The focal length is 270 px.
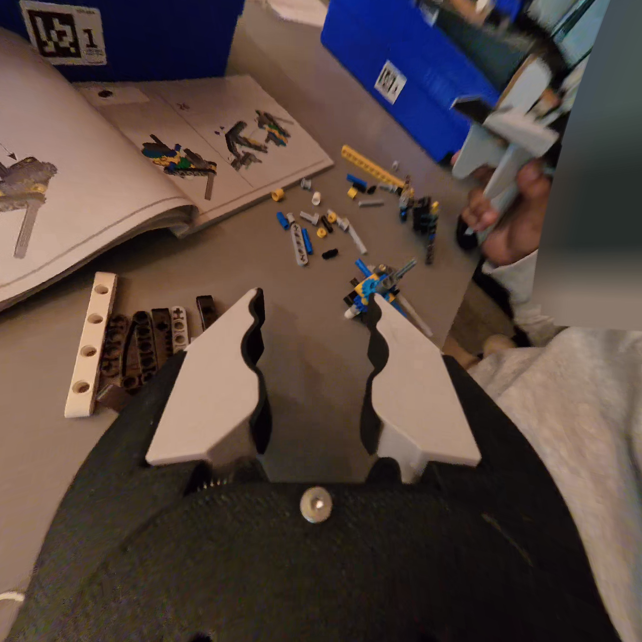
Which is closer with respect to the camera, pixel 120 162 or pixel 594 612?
pixel 594 612

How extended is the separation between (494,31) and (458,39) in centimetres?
4.2

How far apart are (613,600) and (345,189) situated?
0.335 metres

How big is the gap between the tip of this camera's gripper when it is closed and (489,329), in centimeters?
29.1

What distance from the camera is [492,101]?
1.134ft

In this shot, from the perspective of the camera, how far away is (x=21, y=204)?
0.400 ft

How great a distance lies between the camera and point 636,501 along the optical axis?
14.6 cm

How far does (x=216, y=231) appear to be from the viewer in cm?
18.8

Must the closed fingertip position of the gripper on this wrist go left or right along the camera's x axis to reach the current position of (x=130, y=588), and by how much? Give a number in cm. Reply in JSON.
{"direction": "left", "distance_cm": 2.9}

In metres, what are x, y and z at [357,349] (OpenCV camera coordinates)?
(0.028, 0.021, 0.202)

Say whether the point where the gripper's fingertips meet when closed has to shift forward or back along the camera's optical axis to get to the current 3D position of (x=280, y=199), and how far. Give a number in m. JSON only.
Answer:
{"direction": "forward", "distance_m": 0.077}

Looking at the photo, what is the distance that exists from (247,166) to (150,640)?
257 millimetres

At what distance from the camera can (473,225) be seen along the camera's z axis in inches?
12.59

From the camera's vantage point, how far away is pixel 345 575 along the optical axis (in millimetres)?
42

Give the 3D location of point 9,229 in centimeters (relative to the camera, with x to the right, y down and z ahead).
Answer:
(-13.7, -4.0, 11.9)

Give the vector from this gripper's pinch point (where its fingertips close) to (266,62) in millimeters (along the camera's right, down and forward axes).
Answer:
(-64, -289, 163)

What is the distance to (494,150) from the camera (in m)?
0.272

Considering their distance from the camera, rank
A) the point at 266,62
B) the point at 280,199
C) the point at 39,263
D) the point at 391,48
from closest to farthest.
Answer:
1. the point at 39,263
2. the point at 280,199
3. the point at 266,62
4. the point at 391,48

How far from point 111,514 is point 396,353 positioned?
3.23 inches

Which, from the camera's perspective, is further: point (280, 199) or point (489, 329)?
point (489, 329)

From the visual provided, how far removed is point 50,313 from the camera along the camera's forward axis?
0.126 meters

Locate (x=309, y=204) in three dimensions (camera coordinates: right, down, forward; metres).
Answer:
(-0.010, -0.106, 0.245)

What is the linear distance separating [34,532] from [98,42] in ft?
0.878

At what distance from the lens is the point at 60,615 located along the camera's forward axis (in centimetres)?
4.1

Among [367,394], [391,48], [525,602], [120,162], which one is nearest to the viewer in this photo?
[525,602]

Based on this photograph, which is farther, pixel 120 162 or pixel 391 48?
pixel 391 48

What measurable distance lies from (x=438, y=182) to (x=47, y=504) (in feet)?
1.624
